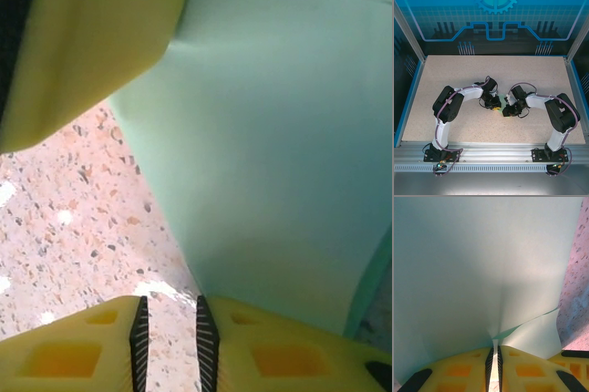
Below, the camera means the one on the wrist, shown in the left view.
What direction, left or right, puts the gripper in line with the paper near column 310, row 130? My answer: right.
